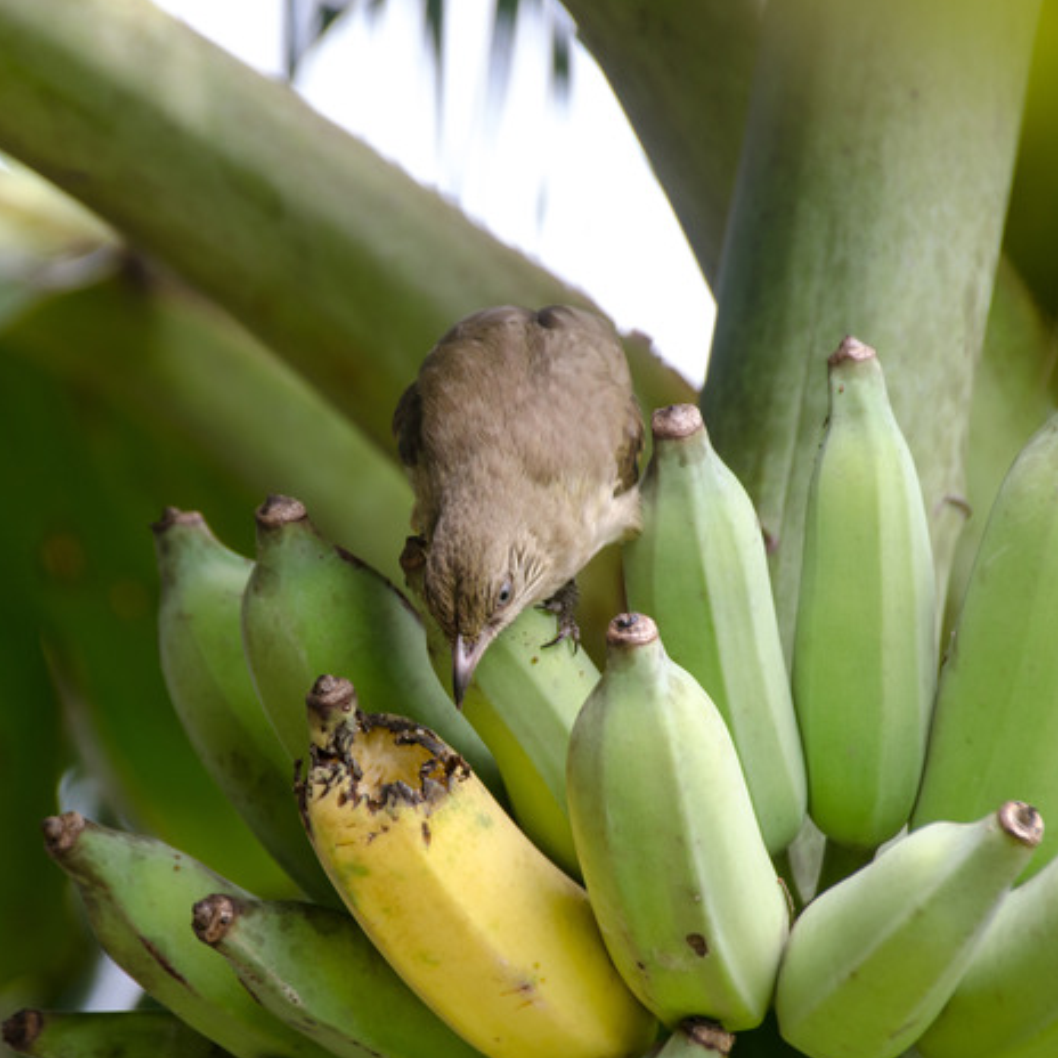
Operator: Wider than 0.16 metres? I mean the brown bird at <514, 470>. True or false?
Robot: False.
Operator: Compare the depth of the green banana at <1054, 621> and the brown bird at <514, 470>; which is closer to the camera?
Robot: green banana
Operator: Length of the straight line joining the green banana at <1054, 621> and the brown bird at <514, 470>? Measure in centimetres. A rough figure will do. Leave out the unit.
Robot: 20
